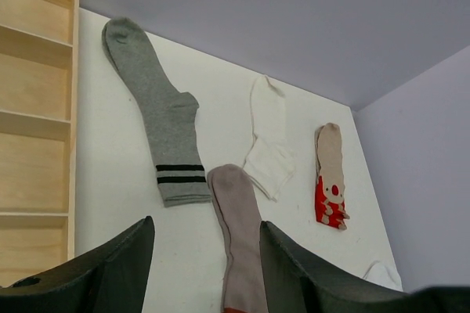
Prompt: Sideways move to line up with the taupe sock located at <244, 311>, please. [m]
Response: right: 0.044

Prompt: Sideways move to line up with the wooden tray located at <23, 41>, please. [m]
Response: left: 0.229

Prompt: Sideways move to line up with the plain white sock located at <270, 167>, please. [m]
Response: right: 0.098

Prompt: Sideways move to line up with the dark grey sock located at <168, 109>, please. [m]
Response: left: 0.076

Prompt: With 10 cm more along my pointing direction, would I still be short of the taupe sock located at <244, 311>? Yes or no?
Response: No.

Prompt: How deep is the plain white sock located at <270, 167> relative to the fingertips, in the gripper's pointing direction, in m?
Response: 0.308

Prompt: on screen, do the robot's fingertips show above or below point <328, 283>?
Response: Above.

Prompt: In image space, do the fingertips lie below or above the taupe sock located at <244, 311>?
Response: Above.

